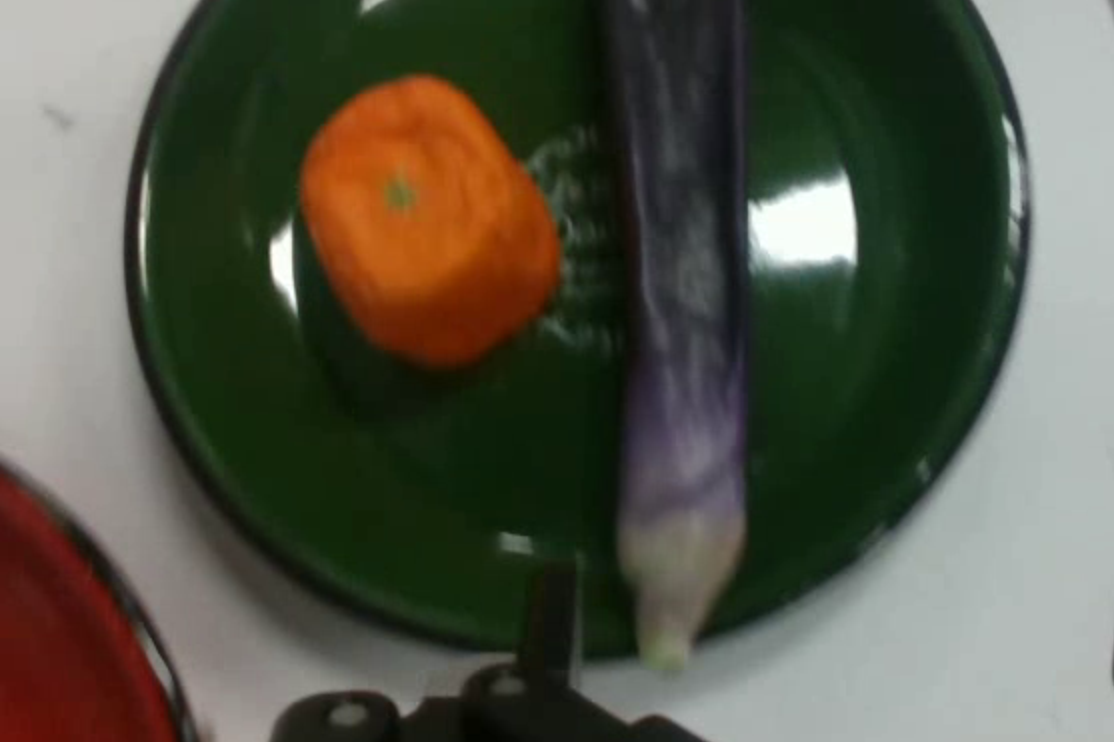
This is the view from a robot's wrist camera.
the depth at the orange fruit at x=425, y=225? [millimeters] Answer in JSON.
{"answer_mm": 278}
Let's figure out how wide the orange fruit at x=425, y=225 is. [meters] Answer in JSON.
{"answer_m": 0.054}
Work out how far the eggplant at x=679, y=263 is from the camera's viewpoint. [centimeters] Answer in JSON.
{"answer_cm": 28.7}
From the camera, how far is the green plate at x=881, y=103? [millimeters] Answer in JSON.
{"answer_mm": 327}
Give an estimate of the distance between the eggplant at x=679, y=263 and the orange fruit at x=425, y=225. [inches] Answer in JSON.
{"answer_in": 2.4}
